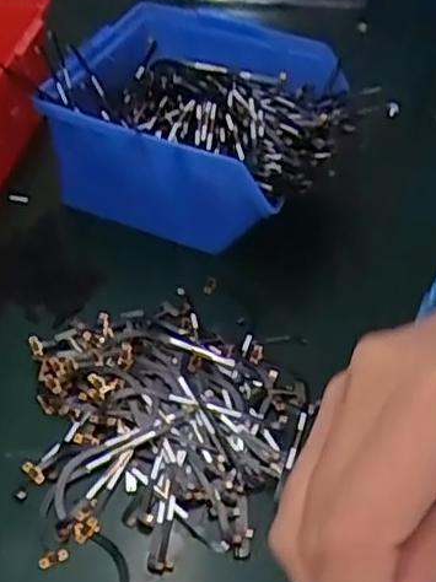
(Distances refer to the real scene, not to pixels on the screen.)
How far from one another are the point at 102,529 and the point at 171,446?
0.045 meters

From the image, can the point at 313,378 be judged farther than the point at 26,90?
No

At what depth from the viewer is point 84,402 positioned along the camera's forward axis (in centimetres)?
32.1

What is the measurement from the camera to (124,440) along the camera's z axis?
0.307 meters

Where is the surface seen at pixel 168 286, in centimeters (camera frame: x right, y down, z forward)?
(-2.5, -0.2, 37.9)

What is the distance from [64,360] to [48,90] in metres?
0.140

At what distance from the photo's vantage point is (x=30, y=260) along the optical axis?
39.8cm

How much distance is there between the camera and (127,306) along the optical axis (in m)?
0.370

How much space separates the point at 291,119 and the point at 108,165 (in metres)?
0.099

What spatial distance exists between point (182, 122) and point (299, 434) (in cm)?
18.1

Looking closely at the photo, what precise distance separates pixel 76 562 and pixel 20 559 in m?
0.021

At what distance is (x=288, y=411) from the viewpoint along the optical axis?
323 millimetres

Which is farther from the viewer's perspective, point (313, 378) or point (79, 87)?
point (79, 87)

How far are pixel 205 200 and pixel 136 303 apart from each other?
0.061 m

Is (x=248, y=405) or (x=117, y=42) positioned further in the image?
(x=117, y=42)

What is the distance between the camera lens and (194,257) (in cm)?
39.3

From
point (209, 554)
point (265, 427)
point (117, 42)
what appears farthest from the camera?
point (117, 42)

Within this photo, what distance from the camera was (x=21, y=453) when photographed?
0.304 meters

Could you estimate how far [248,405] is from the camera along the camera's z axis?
1.057 ft

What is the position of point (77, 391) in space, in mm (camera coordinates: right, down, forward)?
(-61, 43, 325)

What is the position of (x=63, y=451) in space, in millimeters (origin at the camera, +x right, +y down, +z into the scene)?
(-64, 66, 305)

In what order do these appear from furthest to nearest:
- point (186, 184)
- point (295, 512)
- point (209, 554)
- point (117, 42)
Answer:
point (117, 42) > point (186, 184) > point (209, 554) > point (295, 512)

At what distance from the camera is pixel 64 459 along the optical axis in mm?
302
